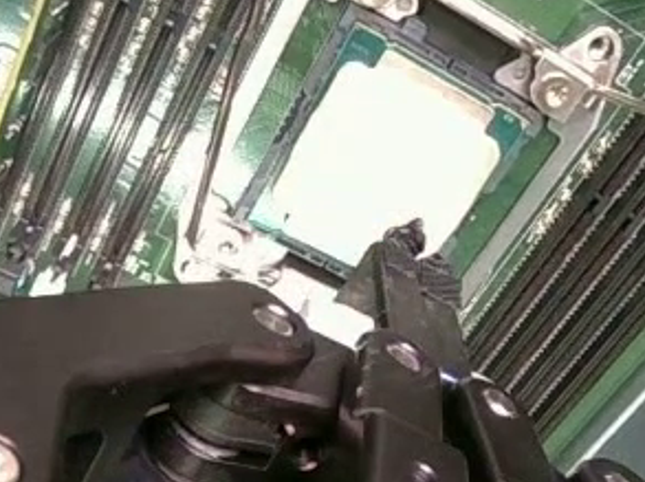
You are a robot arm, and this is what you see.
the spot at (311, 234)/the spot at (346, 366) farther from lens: The spot at (311, 234)
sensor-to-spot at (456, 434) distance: 12 centimetres
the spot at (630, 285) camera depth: 22 centimetres
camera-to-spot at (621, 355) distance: 23 centimetres
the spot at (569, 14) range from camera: 19 centimetres
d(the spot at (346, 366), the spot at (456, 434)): 2 centimetres
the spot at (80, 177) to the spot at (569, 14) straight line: 12 centimetres
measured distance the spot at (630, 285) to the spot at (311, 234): 8 centimetres
